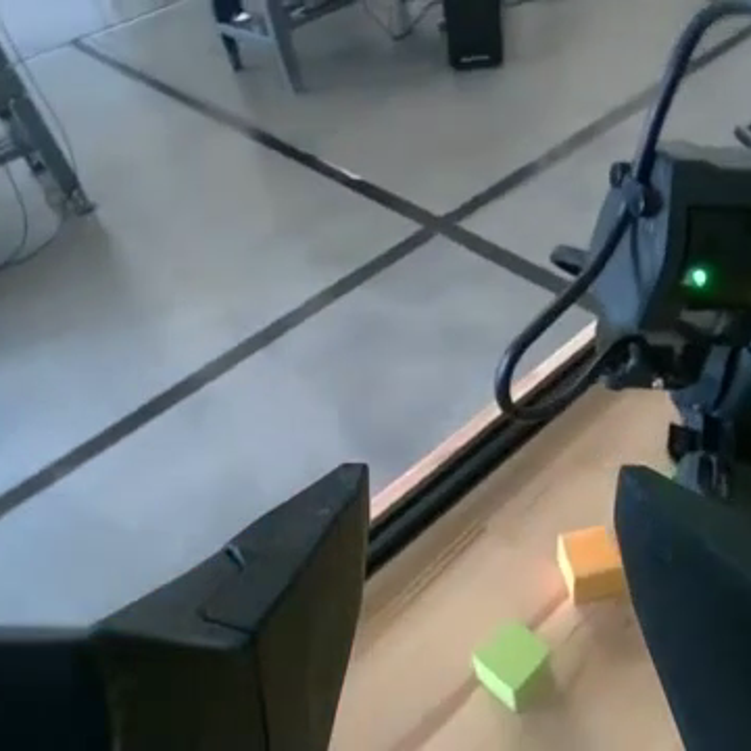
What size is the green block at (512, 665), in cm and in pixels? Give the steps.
Physical span ~ 3.7 cm
Edges: (489, 689), (539, 639)
Span in the image = sqrt((539 - 489)**2 + (689 - 639)**2) = 71 px
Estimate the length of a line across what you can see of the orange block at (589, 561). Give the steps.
Physical span ~ 3.9 cm
Edges: (583, 531), (597, 599)
Span in the image = sqrt((597 - 583)**2 + (599 - 531)**2) = 69 px
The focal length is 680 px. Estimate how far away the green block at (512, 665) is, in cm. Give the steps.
Depth = focal length * physical span / span in the image = 680 * 3.7 / 71 = 35.4 cm
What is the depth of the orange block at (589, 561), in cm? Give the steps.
Depth = focal length * physical span / span in the image = 680 * 3.9 / 69 = 38.4 cm
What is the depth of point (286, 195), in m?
2.591
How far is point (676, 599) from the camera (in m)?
0.085
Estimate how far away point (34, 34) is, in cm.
409.9
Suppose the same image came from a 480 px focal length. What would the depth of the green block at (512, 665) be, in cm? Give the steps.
Depth = focal length * physical span / span in the image = 480 * 3.7 / 71 = 25.0 cm
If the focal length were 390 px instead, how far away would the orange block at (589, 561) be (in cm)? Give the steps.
Depth = focal length * physical span / span in the image = 390 * 3.9 / 69 = 22.0 cm
